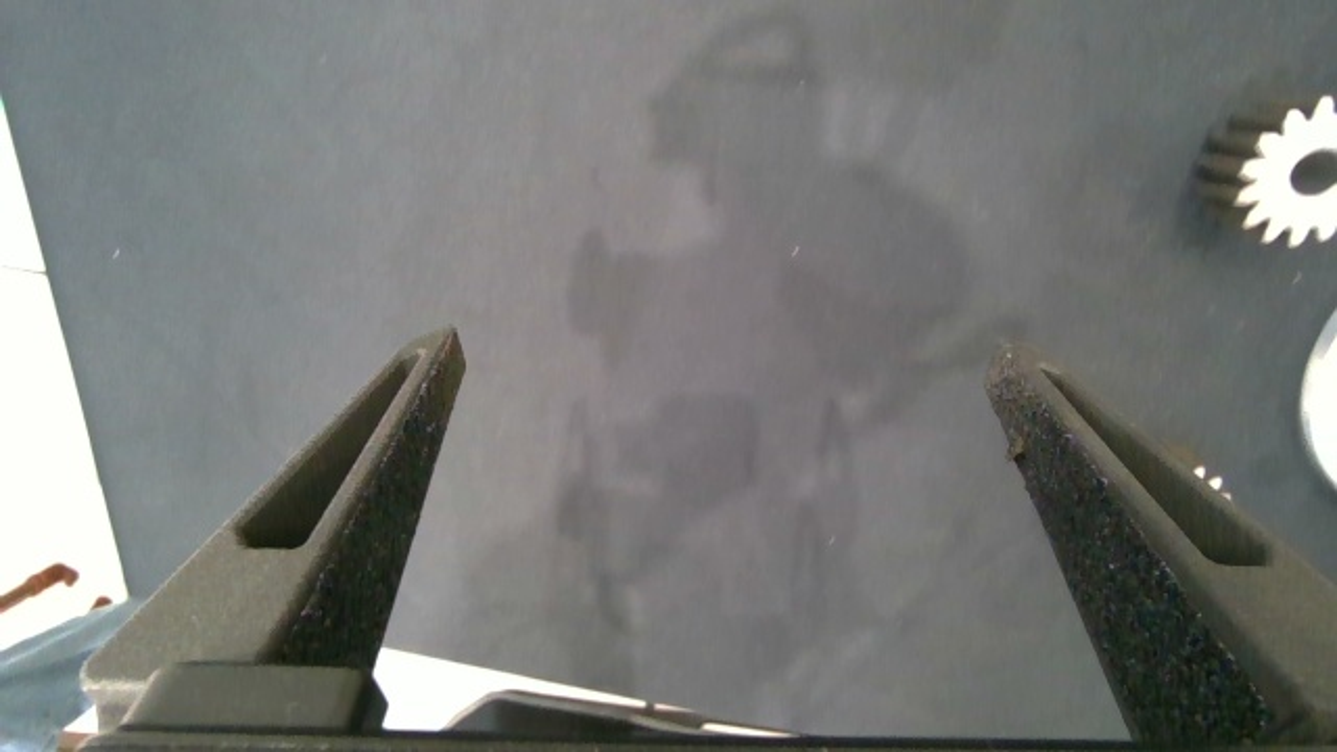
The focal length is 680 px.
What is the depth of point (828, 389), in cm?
28.0
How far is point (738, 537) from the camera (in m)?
0.31
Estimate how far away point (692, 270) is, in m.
0.27
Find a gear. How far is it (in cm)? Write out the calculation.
Location: (1269, 157)
Opposite edges: (1267, 109), (1267, 243)
Size in pixels = 243 - 109 = 134 px
True size ≈ 4.3 cm
Distance from the camera = focal length * true size / size in pixels = 680 * 4.3 / 134 = 21.8 cm
